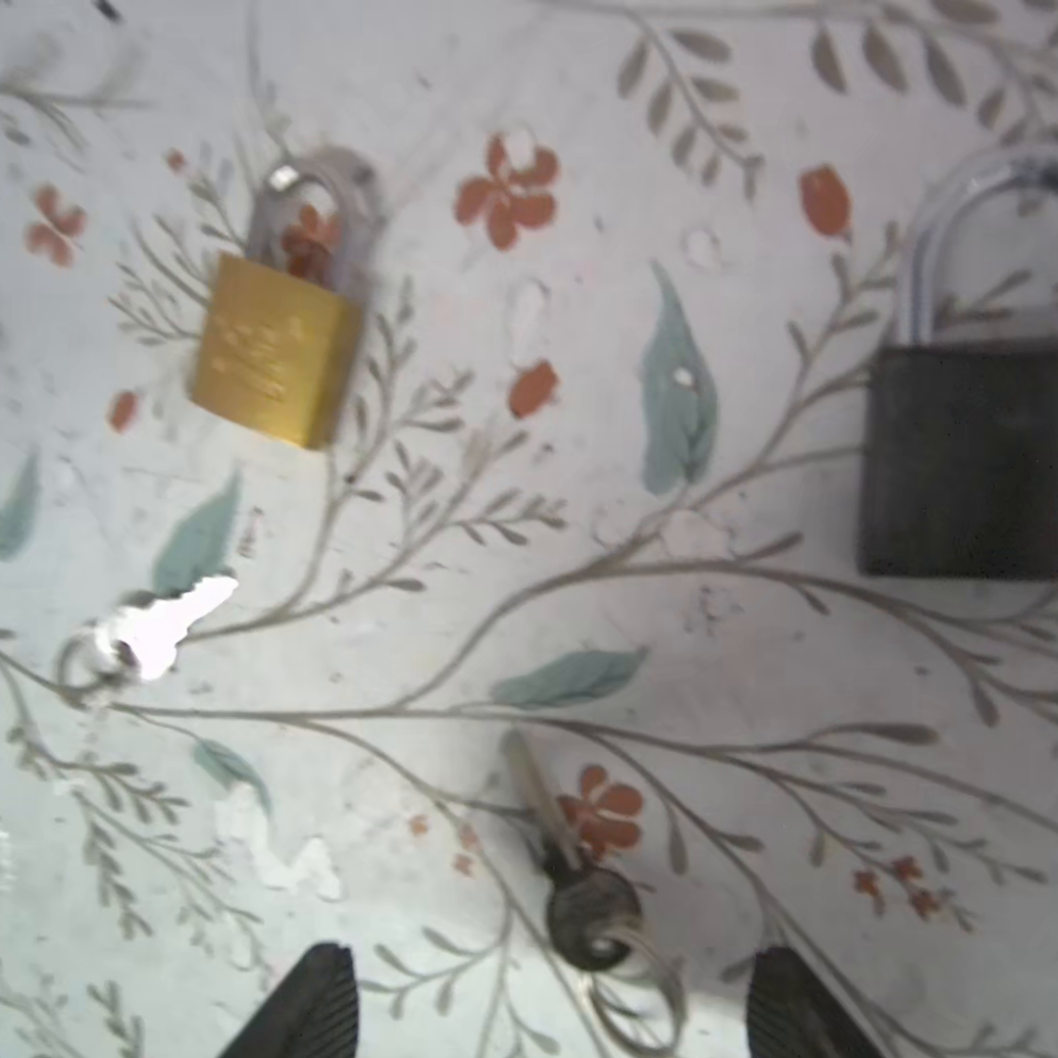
Horizontally in the image, is the brass padlock at (284, 324) on the left or the right of the dark grey padlock at (1004, 426)?
left

Does the brass padlock at (284, 324) have a width below 10 millimetres?
no

